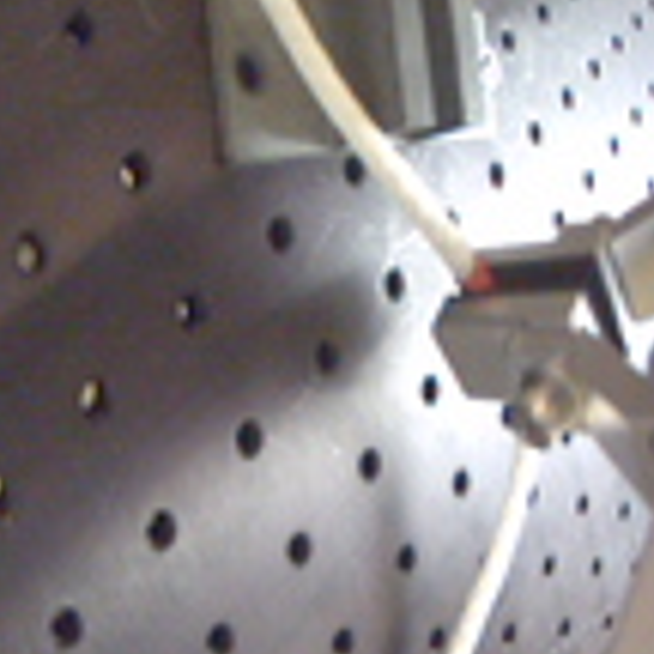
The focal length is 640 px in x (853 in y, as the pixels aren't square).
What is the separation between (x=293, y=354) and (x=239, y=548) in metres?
0.034

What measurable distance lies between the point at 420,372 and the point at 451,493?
28 mm

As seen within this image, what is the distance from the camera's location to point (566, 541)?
0.207 m

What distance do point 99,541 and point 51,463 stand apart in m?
0.015

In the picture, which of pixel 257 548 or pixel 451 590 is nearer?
pixel 257 548

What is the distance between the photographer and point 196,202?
126 millimetres

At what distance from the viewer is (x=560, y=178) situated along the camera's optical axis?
0.200 m

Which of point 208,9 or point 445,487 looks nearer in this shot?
point 208,9

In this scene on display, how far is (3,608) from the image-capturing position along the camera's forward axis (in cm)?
10.3

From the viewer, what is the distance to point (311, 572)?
0.144 metres

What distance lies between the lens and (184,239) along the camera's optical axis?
0.124 m

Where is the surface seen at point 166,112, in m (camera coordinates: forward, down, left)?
(0.121, -0.032, 0.032)

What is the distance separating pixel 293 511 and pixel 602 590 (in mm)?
150

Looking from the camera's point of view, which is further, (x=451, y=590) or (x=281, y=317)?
(x=451, y=590)

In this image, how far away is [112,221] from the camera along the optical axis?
115 millimetres

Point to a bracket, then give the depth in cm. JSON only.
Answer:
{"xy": [390, 51], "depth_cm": 12.1}

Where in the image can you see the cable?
(360, 142)

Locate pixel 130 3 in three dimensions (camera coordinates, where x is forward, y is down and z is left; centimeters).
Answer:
(11.6, -4.8, 3.9)

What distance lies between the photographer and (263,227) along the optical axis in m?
0.135
